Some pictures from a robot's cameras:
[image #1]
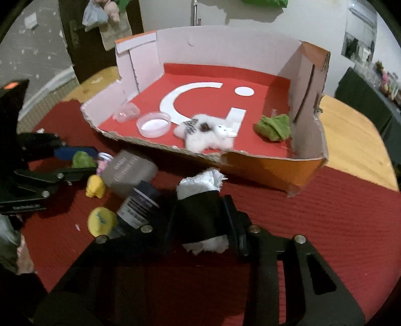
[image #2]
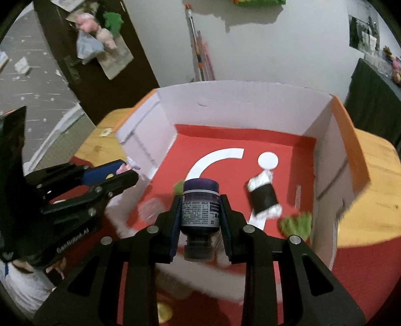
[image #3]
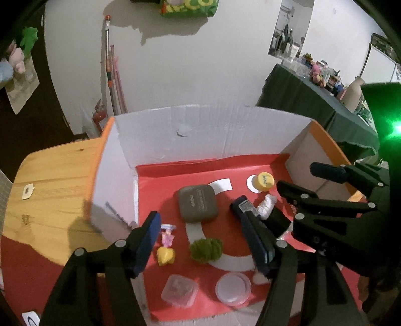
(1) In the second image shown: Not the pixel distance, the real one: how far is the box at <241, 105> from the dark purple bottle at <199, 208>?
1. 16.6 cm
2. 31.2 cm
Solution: 1. 16.6 cm
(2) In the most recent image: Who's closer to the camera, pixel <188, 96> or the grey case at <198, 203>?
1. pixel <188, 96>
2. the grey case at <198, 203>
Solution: 2. the grey case at <198, 203>
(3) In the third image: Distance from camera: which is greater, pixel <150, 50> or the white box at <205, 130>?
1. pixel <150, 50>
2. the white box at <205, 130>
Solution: 1. pixel <150, 50>
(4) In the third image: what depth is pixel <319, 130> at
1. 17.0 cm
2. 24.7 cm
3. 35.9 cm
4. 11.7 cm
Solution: 1. 17.0 cm
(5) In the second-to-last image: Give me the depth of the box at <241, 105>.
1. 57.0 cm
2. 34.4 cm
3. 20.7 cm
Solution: 3. 20.7 cm
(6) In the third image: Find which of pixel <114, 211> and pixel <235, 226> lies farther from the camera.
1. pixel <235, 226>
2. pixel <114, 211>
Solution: 1. pixel <235, 226>
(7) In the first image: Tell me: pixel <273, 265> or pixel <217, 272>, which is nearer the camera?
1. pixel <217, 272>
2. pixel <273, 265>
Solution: 2. pixel <273, 265>
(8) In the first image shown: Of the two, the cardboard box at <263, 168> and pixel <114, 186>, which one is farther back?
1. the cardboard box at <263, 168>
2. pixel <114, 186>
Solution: 2. pixel <114, 186>
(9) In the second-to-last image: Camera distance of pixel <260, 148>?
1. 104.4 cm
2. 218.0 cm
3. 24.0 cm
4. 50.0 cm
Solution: 3. 24.0 cm
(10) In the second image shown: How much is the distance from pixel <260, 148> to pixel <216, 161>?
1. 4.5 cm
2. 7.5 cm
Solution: 2. 7.5 cm
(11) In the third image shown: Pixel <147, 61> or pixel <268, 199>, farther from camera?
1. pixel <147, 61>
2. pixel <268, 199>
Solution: 1. pixel <147, 61>
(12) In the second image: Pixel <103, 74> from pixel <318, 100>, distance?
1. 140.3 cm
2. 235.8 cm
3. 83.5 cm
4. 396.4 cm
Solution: 1. 140.3 cm
